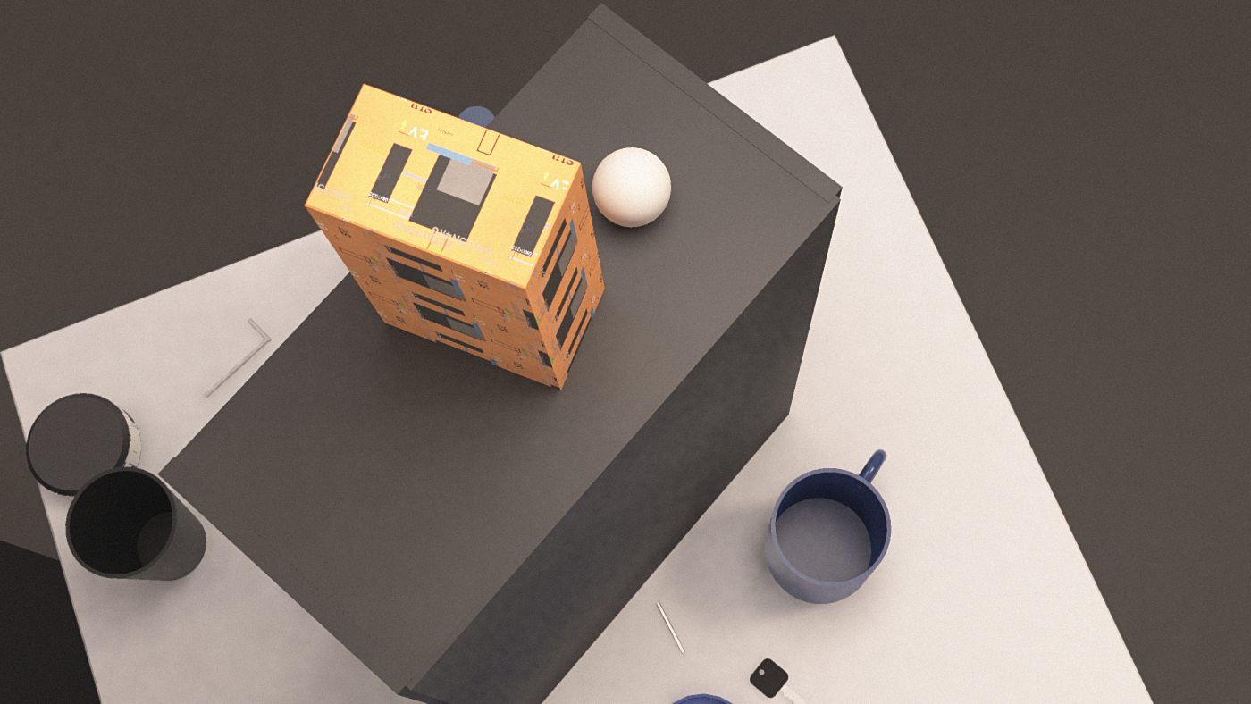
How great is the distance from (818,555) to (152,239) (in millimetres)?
1325

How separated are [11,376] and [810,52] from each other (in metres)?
0.734

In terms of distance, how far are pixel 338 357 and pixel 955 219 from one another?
151.6 cm

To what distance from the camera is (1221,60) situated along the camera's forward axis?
220.8cm

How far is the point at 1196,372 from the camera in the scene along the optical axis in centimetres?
208.8

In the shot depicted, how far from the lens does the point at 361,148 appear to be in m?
0.634

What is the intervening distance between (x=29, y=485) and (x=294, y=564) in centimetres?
151.4

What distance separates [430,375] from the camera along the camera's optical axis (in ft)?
2.561

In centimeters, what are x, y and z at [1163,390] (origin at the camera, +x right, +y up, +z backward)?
(72.4, -5.2, -208.4)

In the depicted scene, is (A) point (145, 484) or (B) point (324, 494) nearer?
(B) point (324, 494)

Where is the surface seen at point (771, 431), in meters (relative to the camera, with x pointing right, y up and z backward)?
(0.117, -0.063, -1.240)

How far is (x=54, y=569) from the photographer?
194.3 centimetres

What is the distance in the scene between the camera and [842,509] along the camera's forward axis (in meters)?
1.234

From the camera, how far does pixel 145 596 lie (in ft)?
4.084

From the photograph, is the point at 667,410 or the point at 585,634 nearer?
the point at 667,410

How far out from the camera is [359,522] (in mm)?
762

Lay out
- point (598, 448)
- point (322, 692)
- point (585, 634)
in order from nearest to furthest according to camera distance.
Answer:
point (598, 448) < point (585, 634) < point (322, 692)
